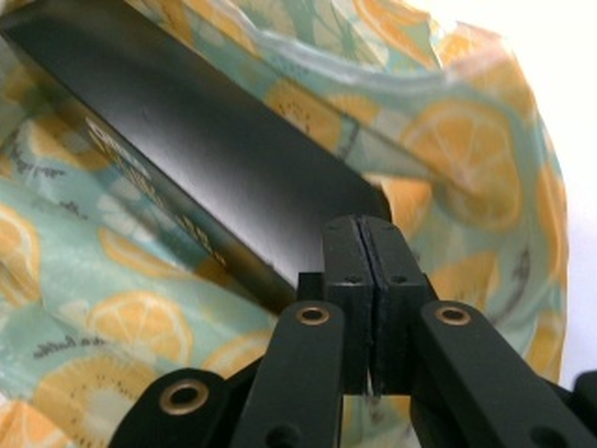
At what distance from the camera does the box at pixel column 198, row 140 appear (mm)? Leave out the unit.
151
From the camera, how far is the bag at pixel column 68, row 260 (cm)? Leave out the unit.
13.6
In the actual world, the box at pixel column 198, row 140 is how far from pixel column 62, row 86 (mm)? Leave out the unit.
62
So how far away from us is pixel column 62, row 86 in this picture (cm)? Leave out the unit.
16.3
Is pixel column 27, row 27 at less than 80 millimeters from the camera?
no
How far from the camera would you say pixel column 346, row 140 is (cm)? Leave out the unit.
16.9
